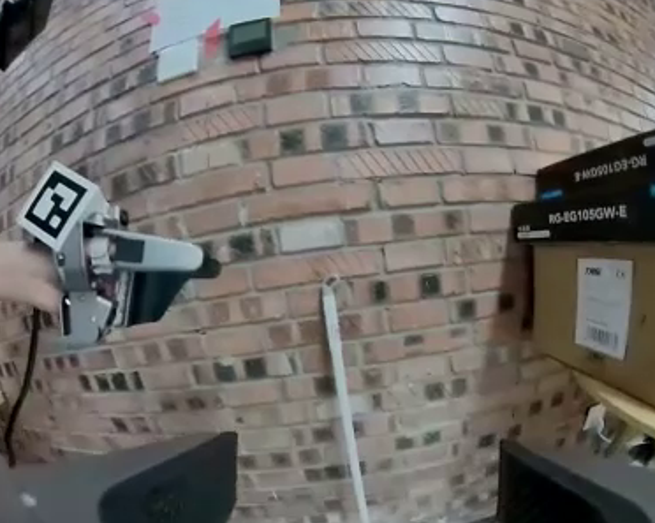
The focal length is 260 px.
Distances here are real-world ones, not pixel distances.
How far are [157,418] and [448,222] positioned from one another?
77.1cm

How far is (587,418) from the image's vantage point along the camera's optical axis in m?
0.471

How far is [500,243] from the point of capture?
0.482 meters

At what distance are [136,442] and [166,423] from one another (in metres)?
0.138

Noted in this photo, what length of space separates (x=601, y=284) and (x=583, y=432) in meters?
0.623

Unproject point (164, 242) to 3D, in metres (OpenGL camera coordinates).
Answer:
(-0.137, 0.020, -0.215)

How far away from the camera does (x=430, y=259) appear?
488 mm

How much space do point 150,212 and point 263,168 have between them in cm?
24.3

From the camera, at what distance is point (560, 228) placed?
0.345 m

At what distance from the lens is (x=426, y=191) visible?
485mm

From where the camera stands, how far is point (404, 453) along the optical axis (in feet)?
1.638

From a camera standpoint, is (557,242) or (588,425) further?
(588,425)

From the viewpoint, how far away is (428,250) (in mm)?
488

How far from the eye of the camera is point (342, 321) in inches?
19.58

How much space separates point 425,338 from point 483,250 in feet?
0.704

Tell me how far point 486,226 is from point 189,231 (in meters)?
0.578

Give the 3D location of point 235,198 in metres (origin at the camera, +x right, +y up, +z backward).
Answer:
(-0.171, 0.120, -0.497)

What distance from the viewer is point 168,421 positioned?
0.515 metres

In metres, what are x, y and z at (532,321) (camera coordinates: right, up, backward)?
(0.455, -0.118, -0.481)

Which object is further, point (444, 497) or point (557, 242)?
point (444, 497)
